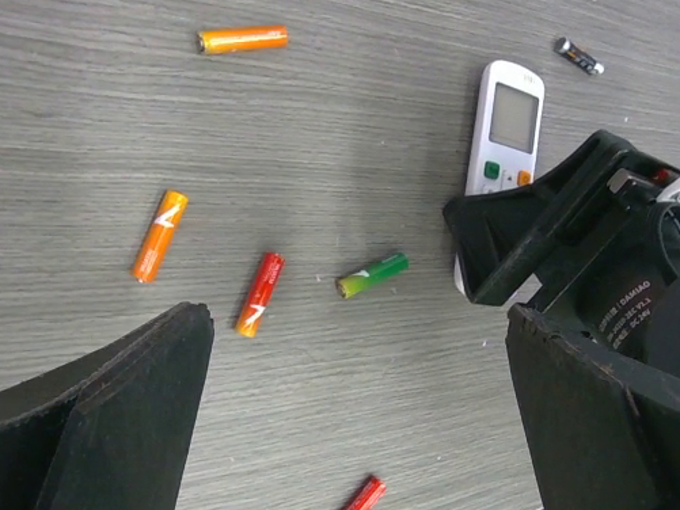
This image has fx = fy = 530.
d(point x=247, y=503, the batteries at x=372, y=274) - 14 centimeters
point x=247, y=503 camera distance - 28 centimeters
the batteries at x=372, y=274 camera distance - 29 centimeters
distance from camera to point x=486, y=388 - 35 centimeters
